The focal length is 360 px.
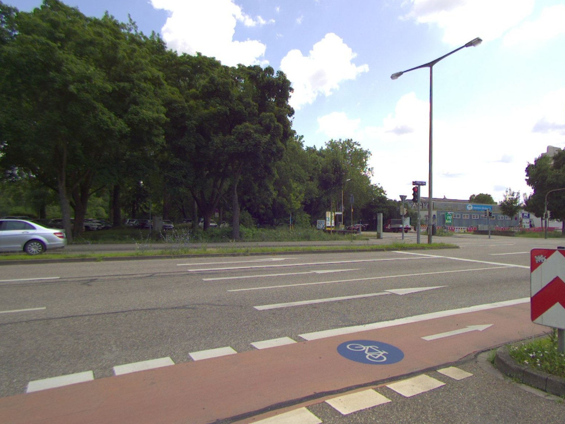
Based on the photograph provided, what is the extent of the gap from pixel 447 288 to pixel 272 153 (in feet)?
57.0

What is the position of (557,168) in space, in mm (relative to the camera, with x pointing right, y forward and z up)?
(36953, 46742, 5601)

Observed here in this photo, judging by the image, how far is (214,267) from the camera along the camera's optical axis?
32.8 ft

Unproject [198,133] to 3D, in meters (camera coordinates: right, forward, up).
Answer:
(-5.45, 23.82, 4.91)

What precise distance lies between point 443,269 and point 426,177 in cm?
1054

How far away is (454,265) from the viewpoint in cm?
1095

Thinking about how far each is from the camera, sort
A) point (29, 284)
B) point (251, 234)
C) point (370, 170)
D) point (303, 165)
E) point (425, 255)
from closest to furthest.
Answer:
point (29, 284)
point (425, 255)
point (251, 234)
point (303, 165)
point (370, 170)

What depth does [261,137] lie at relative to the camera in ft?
72.2

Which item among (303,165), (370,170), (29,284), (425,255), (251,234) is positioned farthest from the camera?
(370,170)

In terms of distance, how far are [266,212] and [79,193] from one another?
906 inches

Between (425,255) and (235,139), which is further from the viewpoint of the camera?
(235,139)

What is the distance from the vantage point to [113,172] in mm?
22300

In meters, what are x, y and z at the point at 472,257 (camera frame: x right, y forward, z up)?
(7.28, 13.47, -1.67)

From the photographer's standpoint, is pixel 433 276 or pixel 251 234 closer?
pixel 433 276

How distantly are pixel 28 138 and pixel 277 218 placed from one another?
105 feet

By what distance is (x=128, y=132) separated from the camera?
22.3 m

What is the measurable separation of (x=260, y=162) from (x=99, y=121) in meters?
10.1

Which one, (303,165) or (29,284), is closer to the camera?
(29,284)

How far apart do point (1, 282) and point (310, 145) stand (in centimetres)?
6985

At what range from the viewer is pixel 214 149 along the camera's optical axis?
23.0m

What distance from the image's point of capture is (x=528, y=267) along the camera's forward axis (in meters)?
3.70

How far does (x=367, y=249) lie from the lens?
1636 cm

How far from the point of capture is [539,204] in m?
48.7
